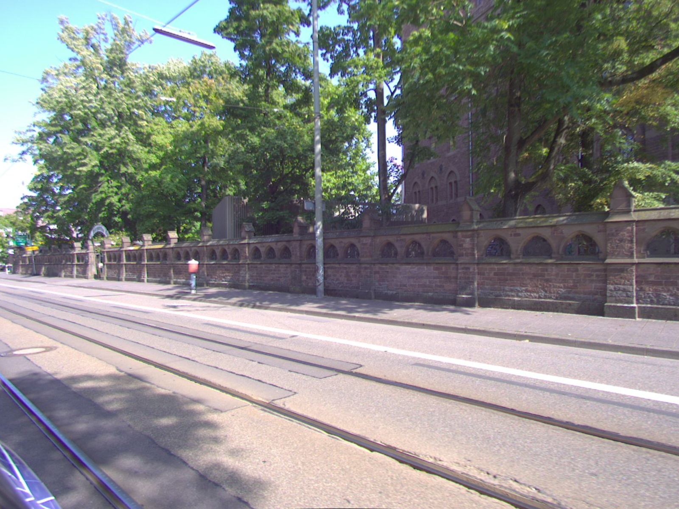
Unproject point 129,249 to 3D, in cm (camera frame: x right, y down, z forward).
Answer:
(-1355, -34, 2761)

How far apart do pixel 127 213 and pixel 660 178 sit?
111 ft

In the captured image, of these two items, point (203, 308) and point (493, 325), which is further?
point (203, 308)

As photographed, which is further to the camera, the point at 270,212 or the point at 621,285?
the point at 270,212

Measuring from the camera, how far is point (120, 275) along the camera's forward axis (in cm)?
2823

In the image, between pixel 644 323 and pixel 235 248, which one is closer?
pixel 644 323

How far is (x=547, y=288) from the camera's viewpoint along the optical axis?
9.90m

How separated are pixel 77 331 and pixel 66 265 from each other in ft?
109

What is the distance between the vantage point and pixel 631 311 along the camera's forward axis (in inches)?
338

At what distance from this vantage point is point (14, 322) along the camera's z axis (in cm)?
1053

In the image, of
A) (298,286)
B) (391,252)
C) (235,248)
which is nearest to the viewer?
(391,252)

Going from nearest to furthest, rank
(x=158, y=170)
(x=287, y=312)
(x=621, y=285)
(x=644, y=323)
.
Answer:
(x=644, y=323) < (x=621, y=285) < (x=287, y=312) < (x=158, y=170)

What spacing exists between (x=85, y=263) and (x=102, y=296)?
17.5m

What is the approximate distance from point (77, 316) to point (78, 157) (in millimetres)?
27312

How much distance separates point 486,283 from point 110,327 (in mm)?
9058

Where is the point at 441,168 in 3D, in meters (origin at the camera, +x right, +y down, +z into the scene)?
(8.91, -7.36, 36.83)

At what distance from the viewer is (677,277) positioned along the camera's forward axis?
8193 millimetres

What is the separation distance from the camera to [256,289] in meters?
17.7

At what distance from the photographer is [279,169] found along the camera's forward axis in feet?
72.1

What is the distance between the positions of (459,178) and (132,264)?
25002mm

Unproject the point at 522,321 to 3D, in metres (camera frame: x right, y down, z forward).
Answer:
(3.84, 1.36, 8.81)

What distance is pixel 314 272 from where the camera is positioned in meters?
15.4

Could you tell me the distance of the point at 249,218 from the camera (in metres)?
22.6
